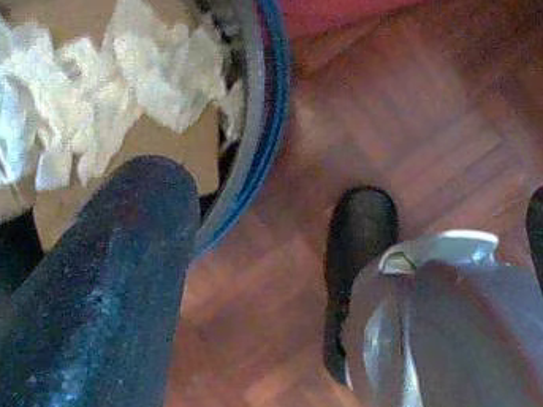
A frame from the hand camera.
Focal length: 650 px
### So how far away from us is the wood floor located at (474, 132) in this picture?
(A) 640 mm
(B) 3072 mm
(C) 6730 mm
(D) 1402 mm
A

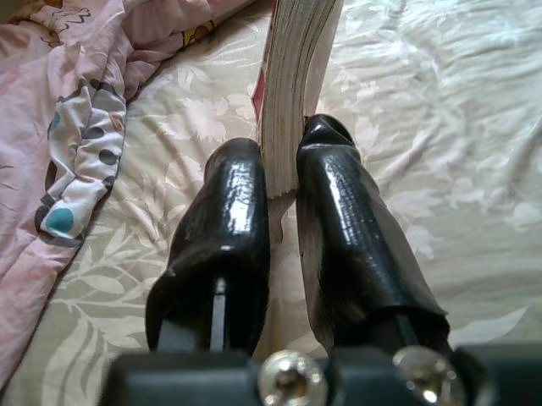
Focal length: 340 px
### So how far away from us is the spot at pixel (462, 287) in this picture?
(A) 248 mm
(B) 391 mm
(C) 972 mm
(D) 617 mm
A

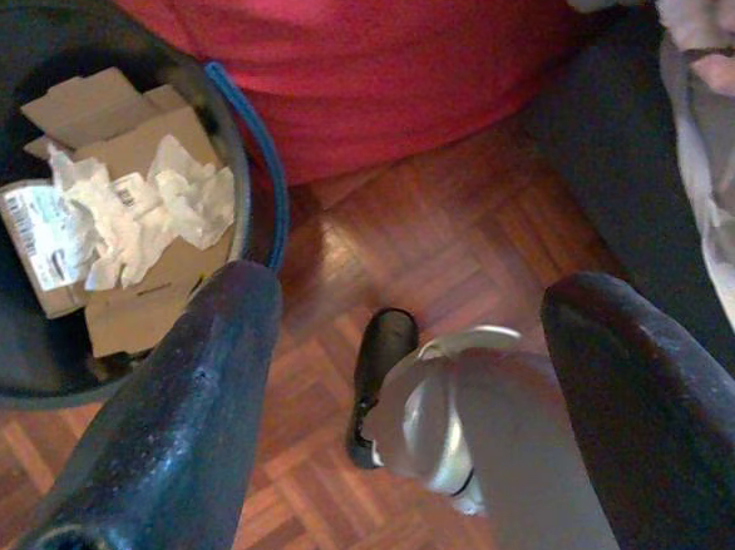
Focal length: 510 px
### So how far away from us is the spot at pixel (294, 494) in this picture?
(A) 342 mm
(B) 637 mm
B

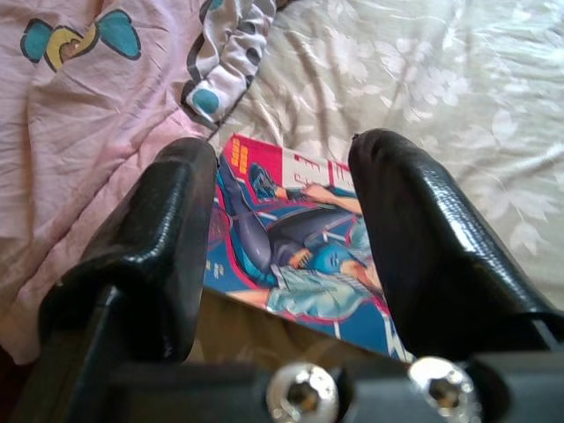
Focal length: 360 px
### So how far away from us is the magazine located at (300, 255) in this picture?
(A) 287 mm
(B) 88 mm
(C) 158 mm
A

